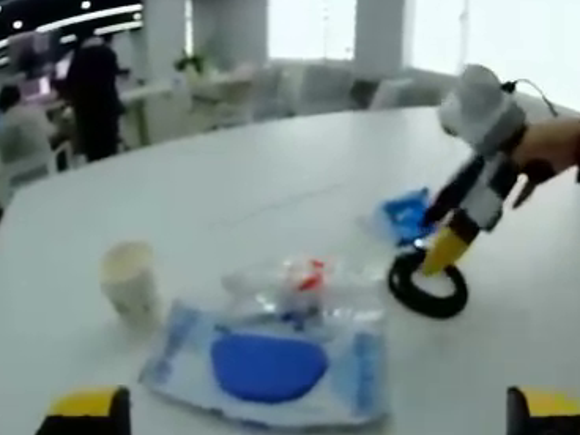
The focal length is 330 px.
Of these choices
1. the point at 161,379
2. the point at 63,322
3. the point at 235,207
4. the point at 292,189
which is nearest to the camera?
the point at 161,379

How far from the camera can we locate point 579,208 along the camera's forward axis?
589mm

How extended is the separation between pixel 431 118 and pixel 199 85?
237.5 centimetres

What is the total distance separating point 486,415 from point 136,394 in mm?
318

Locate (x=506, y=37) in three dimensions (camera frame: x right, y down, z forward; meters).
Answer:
(1.527, -1.377, 1.809)

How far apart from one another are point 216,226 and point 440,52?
8.684 ft

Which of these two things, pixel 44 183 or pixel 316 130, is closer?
pixel 44 183

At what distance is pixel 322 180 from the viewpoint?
26.84 inches

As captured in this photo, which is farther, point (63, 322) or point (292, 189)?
point (292, 189)

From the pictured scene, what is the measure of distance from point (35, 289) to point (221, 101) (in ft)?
10.000

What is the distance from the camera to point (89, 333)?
31.8 centimetres

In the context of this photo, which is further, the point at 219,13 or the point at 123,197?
the point at 219,13

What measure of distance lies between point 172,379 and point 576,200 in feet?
3.078

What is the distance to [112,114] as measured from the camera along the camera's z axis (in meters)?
2.289

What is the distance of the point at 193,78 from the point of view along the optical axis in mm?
3083

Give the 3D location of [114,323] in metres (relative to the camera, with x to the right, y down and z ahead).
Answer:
(-0.205, 0.116, 0.334)

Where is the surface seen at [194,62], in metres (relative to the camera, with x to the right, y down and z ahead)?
(-0.976, -1.575, 3.038)

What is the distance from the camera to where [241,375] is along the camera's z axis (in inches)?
10.44

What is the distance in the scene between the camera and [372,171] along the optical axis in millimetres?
729

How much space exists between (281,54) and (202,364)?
4.446 metres

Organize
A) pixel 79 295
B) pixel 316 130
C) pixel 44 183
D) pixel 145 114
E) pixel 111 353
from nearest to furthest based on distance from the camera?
1. pixel 111 353
2. pixel 79 295
3. pixel 44 183
4. pixel 316 130
5. pixel 145 114

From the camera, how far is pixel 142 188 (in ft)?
2.243

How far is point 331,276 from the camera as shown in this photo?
32.7cm
